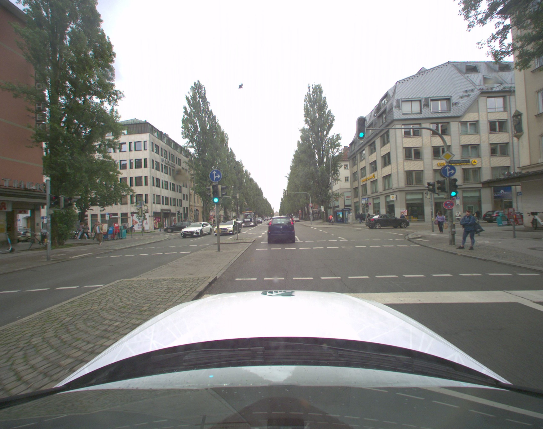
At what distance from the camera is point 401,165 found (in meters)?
28.9

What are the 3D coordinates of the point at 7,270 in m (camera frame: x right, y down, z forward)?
(-10.40, 2.20, 7.88)

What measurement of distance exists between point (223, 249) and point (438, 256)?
8.94 metres

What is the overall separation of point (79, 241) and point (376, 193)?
131 feet

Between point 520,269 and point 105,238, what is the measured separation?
26.0 m

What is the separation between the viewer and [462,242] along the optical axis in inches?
412

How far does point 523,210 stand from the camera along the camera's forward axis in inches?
563

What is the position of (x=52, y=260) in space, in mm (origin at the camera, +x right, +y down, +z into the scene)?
(-10943, 2261, 9970)

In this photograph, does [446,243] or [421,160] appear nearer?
[446,243]

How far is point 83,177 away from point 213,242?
10.9 m

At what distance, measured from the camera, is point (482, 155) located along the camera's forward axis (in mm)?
28789

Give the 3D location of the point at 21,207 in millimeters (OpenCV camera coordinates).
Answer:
(-20539, -447, 16412)

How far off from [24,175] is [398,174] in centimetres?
4006

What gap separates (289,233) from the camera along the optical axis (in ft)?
38.1

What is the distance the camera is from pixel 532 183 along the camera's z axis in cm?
1379

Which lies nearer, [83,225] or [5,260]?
[5,260]

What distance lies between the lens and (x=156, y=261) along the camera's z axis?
8058 mm

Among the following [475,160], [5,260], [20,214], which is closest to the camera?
[5,260]

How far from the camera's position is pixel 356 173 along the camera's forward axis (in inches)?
1745

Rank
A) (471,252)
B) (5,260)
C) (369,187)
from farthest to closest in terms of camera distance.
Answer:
(369,187) > (5,260) > (471,252)

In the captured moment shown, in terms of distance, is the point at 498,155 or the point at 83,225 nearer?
the point at 83,225

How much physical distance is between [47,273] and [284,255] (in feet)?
27.1

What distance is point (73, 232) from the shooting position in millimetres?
15090
